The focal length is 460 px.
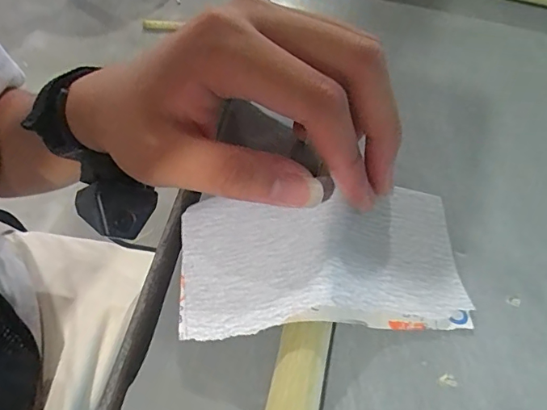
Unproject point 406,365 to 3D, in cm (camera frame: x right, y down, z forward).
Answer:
(4.9, 6.0, 17.4)

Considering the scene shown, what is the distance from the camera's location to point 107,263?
1.495 ft

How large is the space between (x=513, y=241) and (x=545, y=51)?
144 mm

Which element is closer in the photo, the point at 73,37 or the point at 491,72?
the point at 491,72

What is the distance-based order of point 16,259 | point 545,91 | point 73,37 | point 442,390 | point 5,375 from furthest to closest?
1. point 73,37
2. point 16,259
3. point 5,375
4. point 545,91
5. point 442,390

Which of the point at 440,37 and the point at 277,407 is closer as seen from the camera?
the point at 277,407

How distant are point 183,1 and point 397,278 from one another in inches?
65.23

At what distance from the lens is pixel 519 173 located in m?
0.226

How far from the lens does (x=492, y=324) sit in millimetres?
186

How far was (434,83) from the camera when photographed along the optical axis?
0.838ft

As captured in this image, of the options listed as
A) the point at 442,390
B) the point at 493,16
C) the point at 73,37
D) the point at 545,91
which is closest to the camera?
the point at 442,390

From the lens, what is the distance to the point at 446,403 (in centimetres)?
16.8

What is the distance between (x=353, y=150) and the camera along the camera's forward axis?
171 mm

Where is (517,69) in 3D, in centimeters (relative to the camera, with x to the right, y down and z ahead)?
(13.8, -7.7, 26.7)

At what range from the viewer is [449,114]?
0.786 feet

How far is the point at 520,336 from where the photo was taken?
184 millimetres

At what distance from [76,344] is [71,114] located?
246 mm

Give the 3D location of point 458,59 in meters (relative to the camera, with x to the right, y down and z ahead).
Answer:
(0.106, -0.084, 0.268)

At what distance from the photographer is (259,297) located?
165 millimetres

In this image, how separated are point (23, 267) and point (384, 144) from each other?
0.383 metres

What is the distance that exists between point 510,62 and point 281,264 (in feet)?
0.645

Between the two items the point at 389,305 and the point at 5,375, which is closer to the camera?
the point at 389,305

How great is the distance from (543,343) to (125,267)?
0.369m
